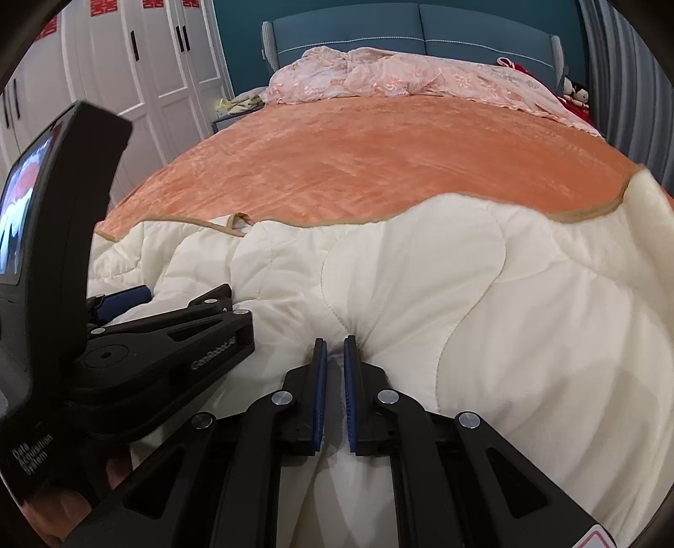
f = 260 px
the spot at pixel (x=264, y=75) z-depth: 53.0 inches
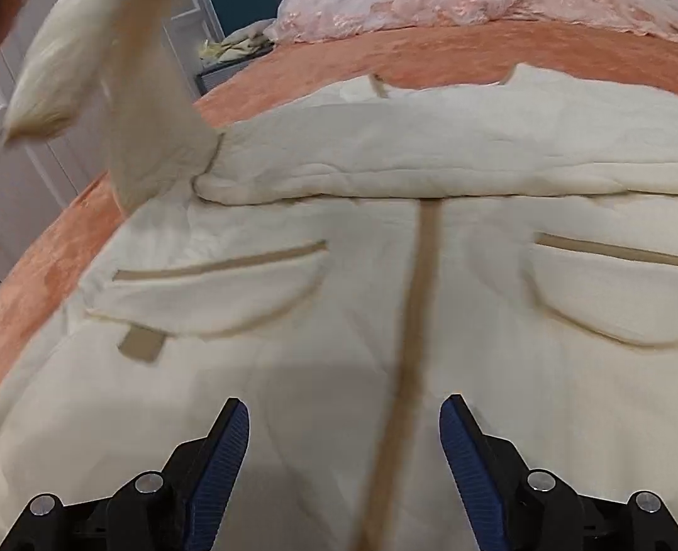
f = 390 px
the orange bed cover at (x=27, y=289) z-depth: 13.0 inches
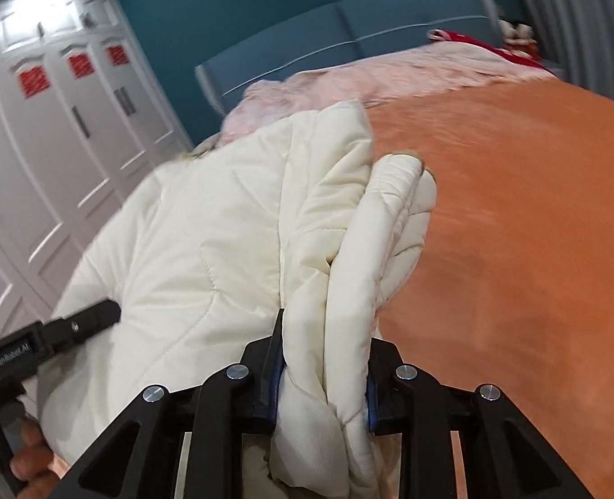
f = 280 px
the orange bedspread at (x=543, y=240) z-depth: 10.7 inches
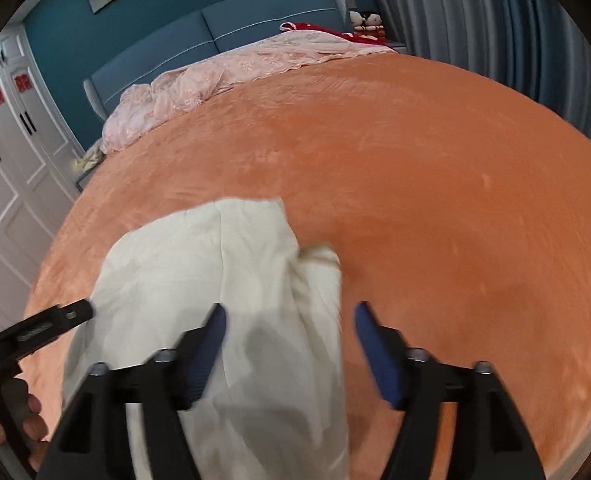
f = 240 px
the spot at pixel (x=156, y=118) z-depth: 38.8 inches
